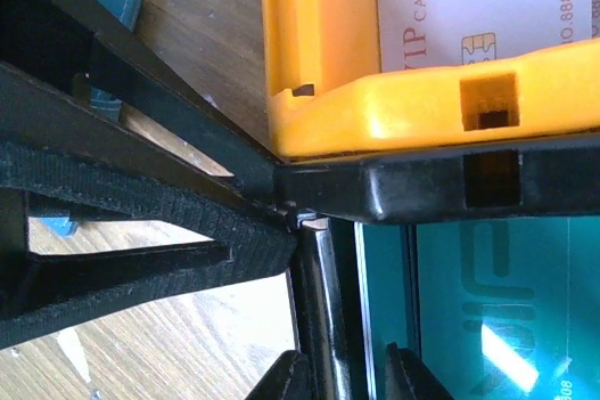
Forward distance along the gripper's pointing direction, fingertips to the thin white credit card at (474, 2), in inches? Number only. 2.3
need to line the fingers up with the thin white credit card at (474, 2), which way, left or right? right
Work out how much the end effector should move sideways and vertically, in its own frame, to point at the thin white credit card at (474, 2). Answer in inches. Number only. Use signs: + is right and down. (1.3, -2.8)
